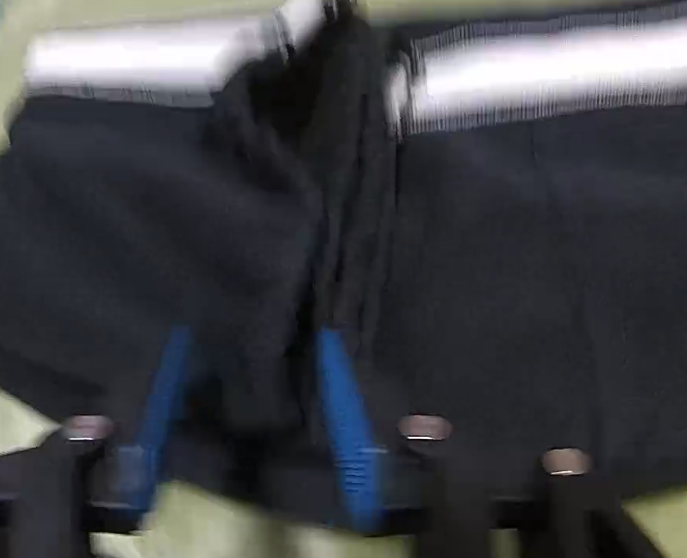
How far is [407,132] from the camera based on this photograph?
21.7 centimetres

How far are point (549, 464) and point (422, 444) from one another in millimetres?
24

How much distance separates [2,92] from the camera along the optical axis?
0.417 meters

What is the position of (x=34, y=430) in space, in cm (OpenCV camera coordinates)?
(-14.4, 8.0, 19.2)

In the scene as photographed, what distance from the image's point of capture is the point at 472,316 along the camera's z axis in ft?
0.535

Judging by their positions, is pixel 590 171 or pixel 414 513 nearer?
pixel 414 513

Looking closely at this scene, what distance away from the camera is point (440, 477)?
0.239ft

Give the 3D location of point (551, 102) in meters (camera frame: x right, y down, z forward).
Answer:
(0.102, -0.078, 0.203)

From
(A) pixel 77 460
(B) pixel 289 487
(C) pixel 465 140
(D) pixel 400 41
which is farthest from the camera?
(D) pixel 400 41

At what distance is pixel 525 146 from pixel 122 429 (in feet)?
0.618

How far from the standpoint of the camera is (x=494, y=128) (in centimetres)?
20.6

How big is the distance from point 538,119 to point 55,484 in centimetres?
22.1

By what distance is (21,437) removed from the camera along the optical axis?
0.628ft

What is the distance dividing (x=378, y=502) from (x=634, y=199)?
0.157m

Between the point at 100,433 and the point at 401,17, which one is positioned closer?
the point at 100,433

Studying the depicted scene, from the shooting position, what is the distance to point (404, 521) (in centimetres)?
7.2

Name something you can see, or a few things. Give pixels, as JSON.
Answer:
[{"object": "black pants", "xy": [598, 245]}]

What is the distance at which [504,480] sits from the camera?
7.4 centimetres
